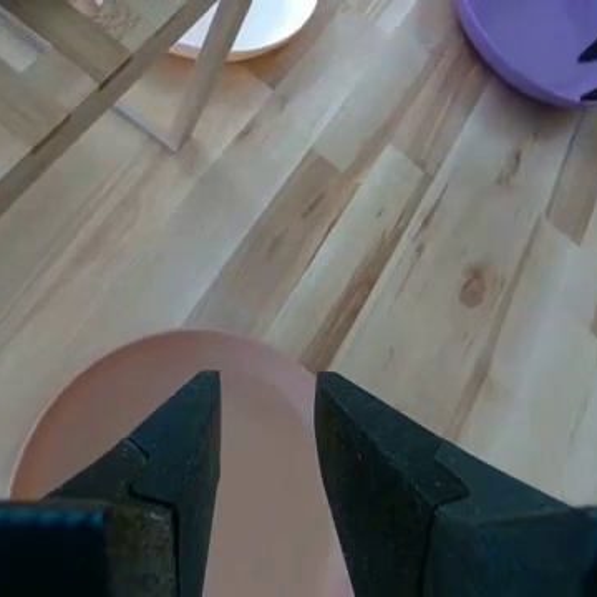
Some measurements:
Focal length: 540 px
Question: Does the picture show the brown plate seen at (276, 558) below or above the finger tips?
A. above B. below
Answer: B.

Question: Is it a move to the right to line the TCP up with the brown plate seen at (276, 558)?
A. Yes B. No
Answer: A.

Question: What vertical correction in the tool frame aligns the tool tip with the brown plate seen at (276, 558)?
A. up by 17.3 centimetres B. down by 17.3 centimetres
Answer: B.

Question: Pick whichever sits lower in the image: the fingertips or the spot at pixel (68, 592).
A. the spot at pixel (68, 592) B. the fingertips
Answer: A.

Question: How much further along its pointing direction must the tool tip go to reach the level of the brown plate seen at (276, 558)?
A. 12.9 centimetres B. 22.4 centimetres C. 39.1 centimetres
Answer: A.

